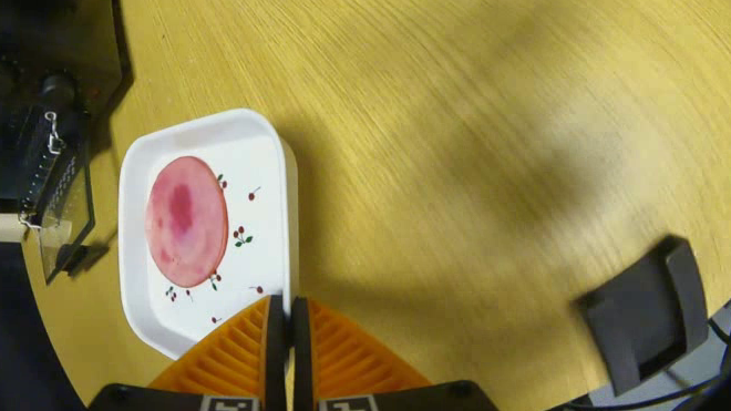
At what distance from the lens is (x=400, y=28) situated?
0.576 ft

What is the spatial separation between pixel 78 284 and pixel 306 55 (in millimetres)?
481

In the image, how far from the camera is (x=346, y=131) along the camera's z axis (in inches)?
7.76

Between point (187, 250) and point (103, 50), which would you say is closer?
point (187, 250)

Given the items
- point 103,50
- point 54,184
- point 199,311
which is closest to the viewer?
point 199,311

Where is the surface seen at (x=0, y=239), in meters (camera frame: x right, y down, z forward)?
(-0.760, 0.131, 0.479)

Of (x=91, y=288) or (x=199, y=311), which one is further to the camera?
(x=91, y=288)

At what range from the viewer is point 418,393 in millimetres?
77

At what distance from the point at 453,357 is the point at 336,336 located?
0.320ft

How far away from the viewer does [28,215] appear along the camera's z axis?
0.354 metres

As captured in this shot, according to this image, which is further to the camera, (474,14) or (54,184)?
(54,184)

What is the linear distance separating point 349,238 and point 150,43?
0.300m

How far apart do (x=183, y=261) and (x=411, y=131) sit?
15.8 centimetres

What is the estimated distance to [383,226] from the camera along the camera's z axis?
0.194m

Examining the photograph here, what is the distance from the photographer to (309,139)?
0.208 metres

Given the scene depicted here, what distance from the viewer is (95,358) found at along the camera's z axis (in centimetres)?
39.7

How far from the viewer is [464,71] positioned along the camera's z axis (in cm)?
16.5

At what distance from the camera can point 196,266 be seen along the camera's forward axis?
7.57 inches

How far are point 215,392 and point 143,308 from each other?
0.170 metres

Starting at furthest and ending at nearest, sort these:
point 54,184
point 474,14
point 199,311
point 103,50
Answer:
point 54,184 → point 103,50 → point 199,311 → point 474,14

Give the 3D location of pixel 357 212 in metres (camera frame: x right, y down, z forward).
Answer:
(-0.004, 0.004, 0.200)

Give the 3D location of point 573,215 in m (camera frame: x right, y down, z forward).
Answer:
(0.098, 0.009, 0.151)

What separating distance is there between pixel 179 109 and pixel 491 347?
29.7 cm
